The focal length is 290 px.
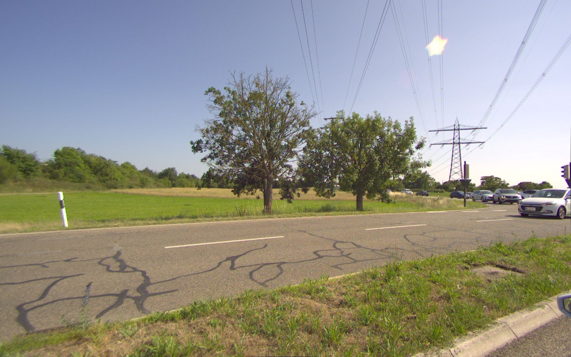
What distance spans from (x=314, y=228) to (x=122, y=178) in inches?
3178

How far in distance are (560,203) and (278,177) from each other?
1398 centimetres

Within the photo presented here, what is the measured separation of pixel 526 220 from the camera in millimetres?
11868

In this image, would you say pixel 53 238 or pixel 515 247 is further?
pixel 53 238

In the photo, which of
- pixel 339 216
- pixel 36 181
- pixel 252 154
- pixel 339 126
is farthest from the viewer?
pixel 36 181

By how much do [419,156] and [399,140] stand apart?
4.89 feet

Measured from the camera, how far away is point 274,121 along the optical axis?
46.0ft

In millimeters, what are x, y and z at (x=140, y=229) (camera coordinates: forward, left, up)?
(8183, 4110, -1309)

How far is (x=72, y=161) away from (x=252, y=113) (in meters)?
70.7

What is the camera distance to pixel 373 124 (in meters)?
16.0

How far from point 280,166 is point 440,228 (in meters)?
8.34

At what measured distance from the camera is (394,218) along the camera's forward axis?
1180cm

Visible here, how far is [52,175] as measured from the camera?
60620mm

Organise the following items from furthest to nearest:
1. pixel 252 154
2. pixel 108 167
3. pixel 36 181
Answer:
pixel 108 167
pixel 36 181
pixel 252 154

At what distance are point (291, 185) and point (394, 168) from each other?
750 cm

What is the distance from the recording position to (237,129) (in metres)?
13.2

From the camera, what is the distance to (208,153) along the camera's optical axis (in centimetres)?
1574

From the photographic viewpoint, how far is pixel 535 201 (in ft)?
48.5

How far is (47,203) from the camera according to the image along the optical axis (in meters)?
24.1

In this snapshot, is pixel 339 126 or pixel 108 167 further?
pixel 108 167

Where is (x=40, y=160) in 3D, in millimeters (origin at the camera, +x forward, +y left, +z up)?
(57431, 48458, 3863)

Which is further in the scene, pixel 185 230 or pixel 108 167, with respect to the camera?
pixel 108 167

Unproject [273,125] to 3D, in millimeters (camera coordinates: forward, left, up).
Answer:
(14215, 677, 2563)
